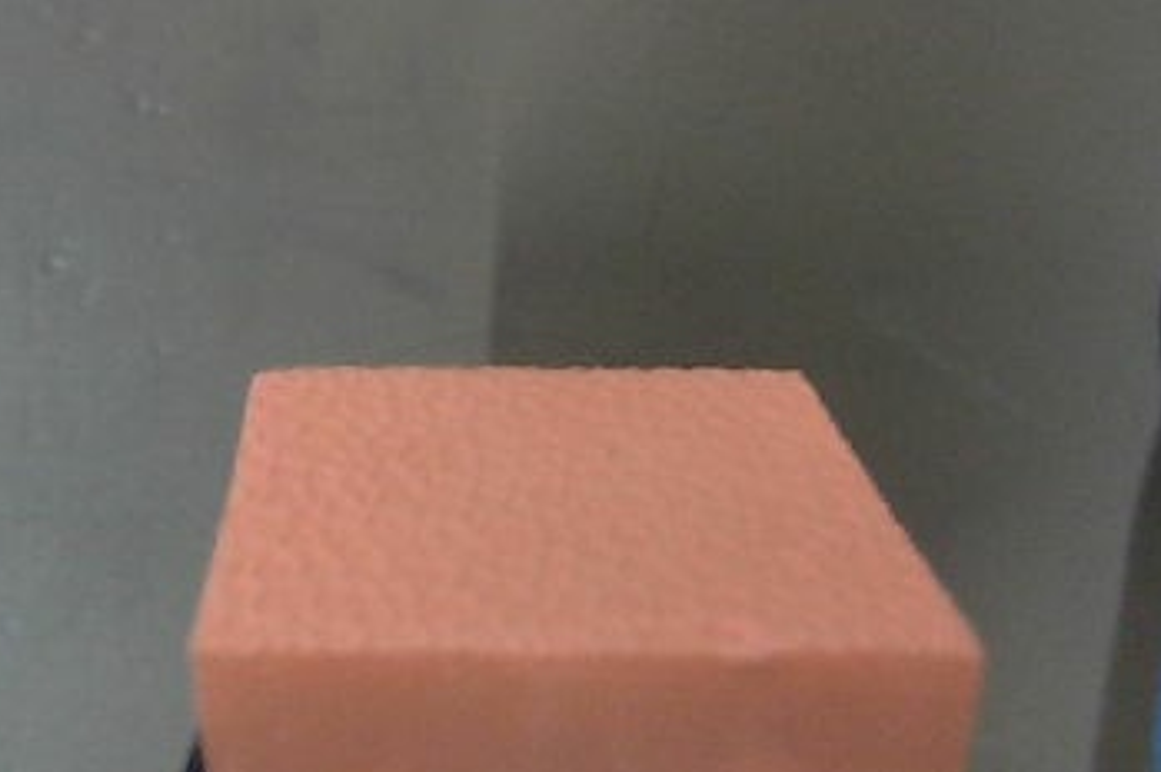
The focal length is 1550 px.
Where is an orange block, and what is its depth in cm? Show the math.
Position in the image: (593, 677)
Edge pixels: (197, 688), (976, 688)
Apparent size = 976 - 197 = 779 px
Actual size ≈ 5.9 cm
Depth = focal length * actual size / apparent size = 1550 * 5.9 / 779 = 11.7 cm
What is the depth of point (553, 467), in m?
0.139
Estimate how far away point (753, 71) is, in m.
0.204
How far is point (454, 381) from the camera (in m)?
0.156
